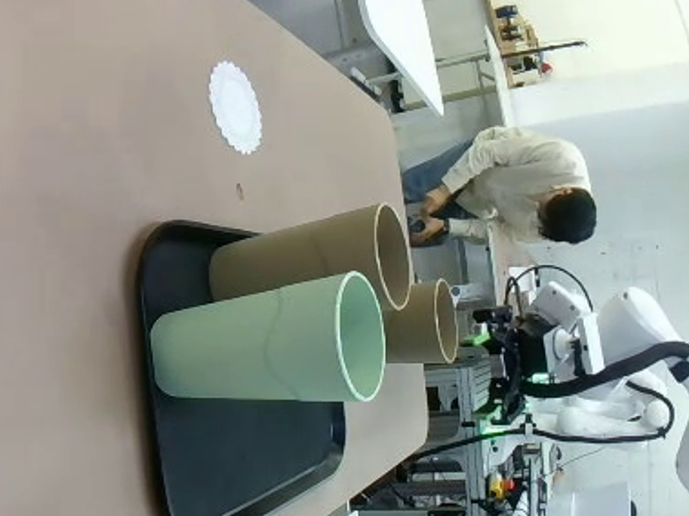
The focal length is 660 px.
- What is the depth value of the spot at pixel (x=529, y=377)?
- About 825mm
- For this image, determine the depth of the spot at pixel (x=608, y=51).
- About 4549mm
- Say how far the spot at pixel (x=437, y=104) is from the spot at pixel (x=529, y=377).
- About 988mm
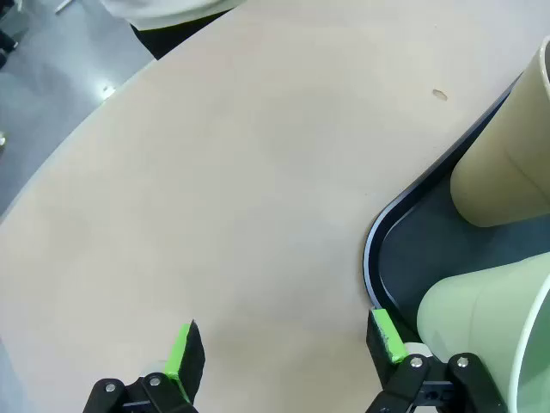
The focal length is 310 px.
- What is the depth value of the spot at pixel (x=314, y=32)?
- About 287mm
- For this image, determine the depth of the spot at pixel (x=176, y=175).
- About 273mm
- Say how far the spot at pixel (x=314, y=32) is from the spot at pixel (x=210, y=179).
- About 186mm
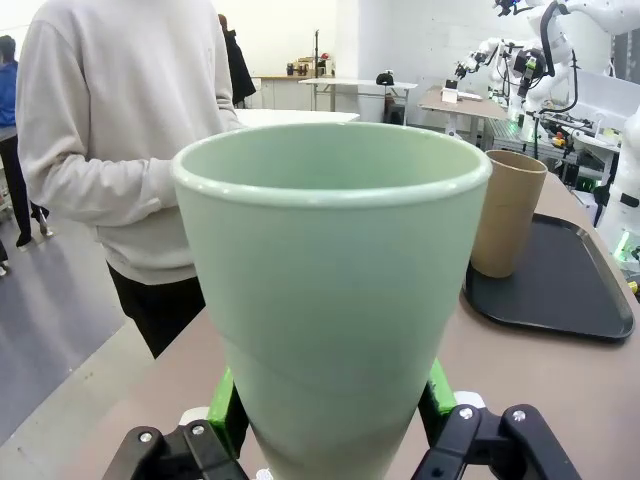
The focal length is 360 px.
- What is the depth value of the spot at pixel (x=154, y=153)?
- About 525mm
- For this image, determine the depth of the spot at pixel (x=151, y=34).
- About 472mm
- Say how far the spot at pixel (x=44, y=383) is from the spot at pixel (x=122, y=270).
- About 1285mm
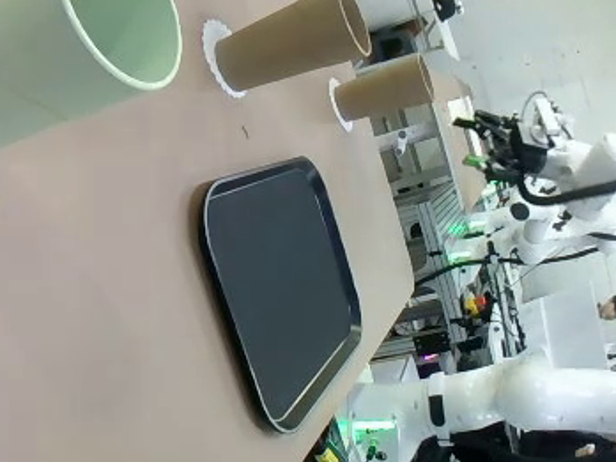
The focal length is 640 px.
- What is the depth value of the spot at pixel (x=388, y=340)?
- About 2909mm
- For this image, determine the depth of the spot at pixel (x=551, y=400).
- About 1001mm
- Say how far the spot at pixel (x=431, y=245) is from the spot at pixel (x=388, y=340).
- About 514mm
